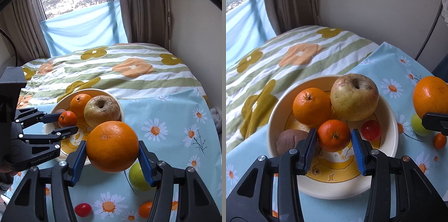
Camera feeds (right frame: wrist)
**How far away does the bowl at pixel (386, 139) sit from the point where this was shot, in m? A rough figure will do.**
The camera is 0.15m from the bowl at pixel (386, 139).

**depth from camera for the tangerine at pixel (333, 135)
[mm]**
Roughly 98mm.

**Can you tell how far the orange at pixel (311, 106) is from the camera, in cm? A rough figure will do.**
I'd say 14cm.

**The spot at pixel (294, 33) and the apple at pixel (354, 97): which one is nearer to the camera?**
The apple at pixel (354, 97) is closest.

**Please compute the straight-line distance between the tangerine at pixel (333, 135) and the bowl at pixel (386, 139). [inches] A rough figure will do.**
I'd say 4in.

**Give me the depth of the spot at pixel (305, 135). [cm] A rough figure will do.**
Roughly 14cm from the viewpoint.

